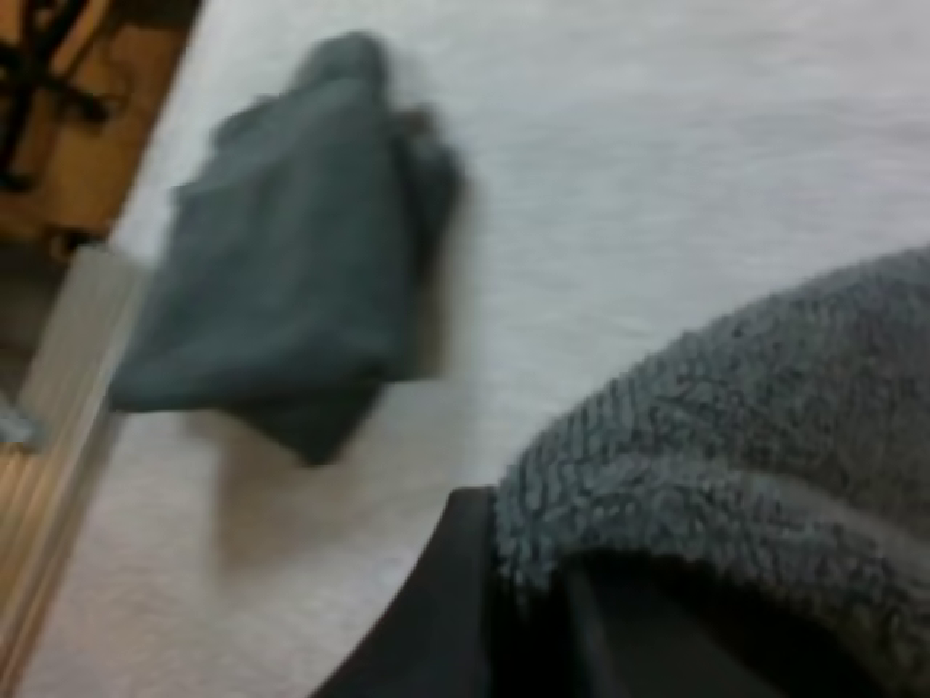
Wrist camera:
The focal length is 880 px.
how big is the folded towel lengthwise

0.17 meters

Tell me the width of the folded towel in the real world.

0.12 meters

